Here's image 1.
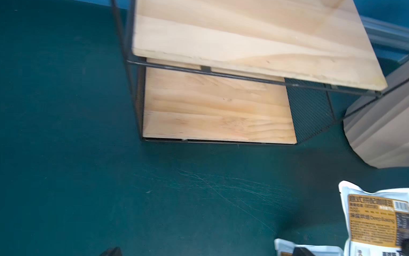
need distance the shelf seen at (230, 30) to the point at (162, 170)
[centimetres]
20.1
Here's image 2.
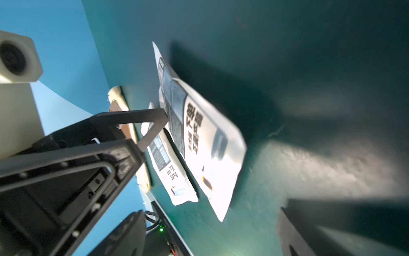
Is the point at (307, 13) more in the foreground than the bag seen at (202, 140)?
yes
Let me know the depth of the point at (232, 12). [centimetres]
8.5
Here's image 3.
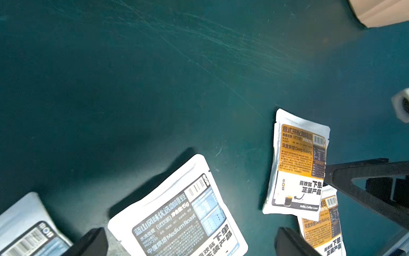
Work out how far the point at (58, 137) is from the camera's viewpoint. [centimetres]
12.4
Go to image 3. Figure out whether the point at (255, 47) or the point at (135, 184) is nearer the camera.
point at (135, 184)
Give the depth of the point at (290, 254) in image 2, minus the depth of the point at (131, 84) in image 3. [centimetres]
-6.2
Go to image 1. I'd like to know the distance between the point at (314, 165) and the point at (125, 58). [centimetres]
35.6
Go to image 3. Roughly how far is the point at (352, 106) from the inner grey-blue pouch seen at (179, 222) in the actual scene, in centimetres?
31.8
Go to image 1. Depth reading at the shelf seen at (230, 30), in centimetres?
17.8
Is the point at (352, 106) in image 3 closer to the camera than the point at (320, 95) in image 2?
no
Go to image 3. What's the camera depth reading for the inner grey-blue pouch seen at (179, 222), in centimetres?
16.7
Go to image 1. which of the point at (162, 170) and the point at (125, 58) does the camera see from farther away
point at (162, 170)
